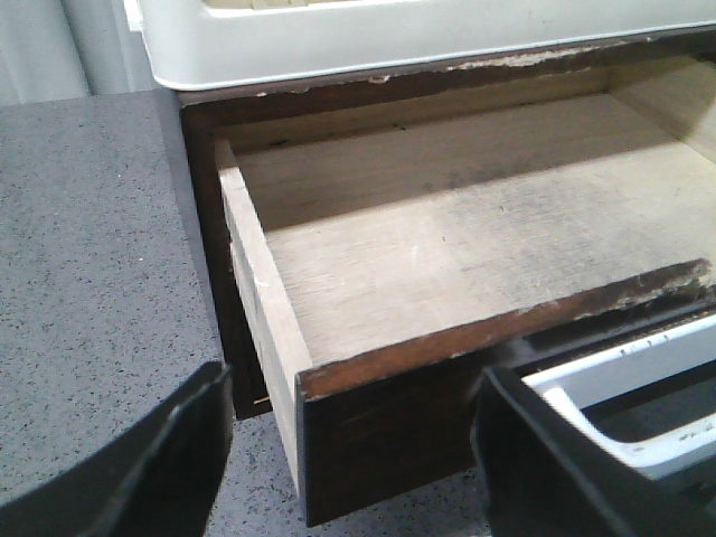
Q: Do you know how far the fingertips are from the drawer located at (411, 235)? (in centimetres) Number only.
A: 19
